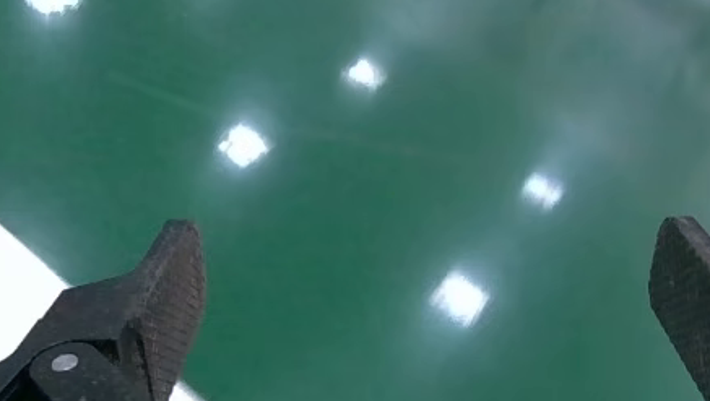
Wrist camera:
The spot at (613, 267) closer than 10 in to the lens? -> no
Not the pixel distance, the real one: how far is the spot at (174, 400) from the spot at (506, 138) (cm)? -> Approximately 53.3 cm.
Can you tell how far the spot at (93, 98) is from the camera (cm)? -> Maybe 74.9 cm.
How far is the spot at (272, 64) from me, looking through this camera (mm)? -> Around 870 mm.
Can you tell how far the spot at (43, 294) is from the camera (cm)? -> Roughly 58.0 cm.
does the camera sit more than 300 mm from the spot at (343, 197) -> yes
